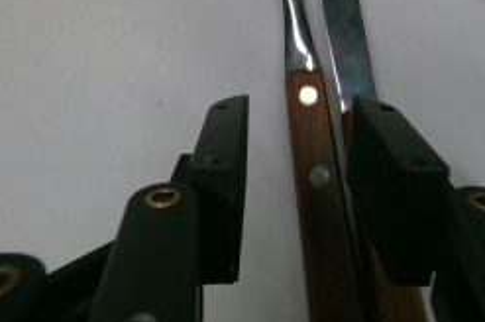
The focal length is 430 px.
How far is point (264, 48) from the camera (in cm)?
15.5
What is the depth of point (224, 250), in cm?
7.2
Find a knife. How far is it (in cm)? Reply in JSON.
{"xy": [393, 309], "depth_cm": 9.7}
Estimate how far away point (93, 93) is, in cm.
15.1
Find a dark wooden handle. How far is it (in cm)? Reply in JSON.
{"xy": [334, 293], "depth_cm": 10.1}
